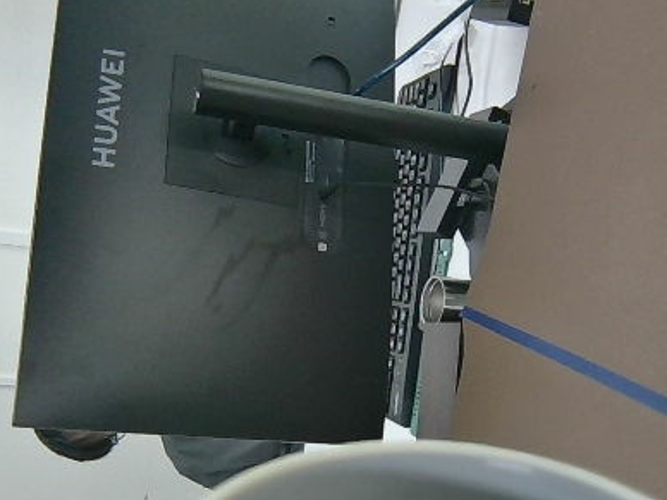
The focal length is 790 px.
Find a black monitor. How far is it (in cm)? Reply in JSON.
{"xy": [207, 291], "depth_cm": 67.4}
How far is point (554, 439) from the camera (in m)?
0.538
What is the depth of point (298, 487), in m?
0.143
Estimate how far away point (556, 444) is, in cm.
53.5
